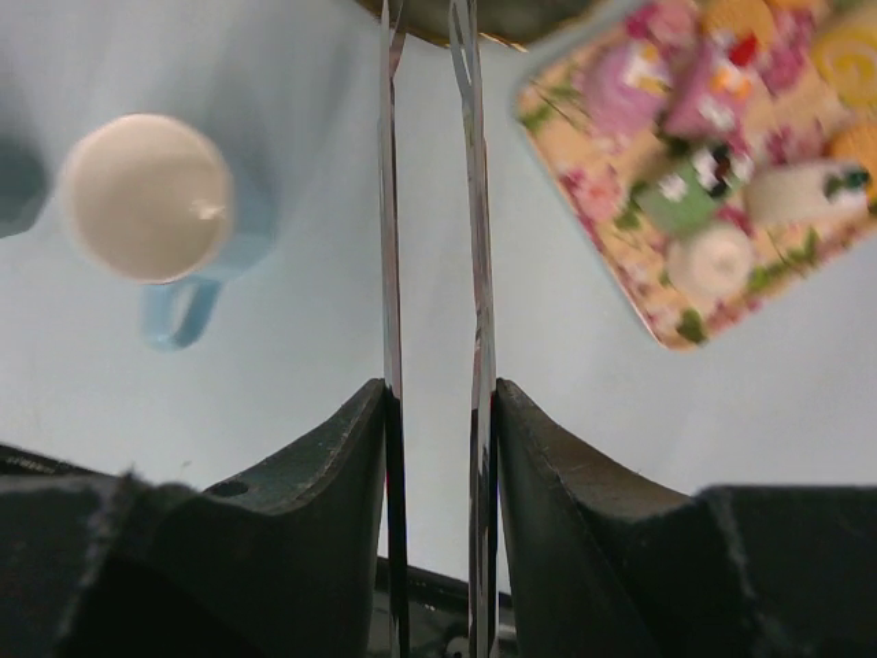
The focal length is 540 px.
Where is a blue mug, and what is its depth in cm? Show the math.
Position in the image: (166, 211)
Edge pixels: (109, 123), (221, 290)
Size in the image = sqrt((221 - 109)**2 + (290 - 123)**2) = 201 px
True size ~ 11.6 cm
Depth = focal length * true size / size in the image = 540 * 11.6 / 201 = 31.2 cm
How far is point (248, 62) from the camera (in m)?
0.363
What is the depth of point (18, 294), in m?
0.371
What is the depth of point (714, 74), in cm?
31.7
